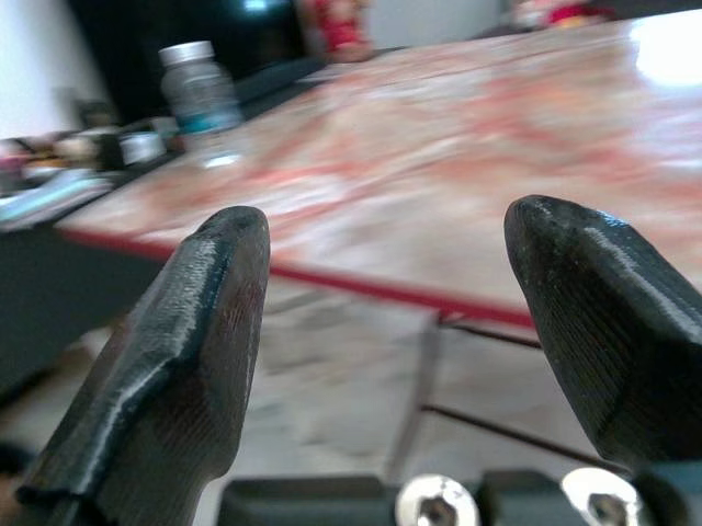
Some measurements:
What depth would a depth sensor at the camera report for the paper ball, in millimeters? I can't spot any paper ball.
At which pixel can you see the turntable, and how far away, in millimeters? This photo doesn't show any turntable.
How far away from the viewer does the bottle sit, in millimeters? The bottle has a depth from the camera of 496 millimetres.
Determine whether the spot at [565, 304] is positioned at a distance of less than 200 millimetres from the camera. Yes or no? Yes
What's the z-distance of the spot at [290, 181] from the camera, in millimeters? The spot at [290, 181] is at a depth of 458 millimetres.
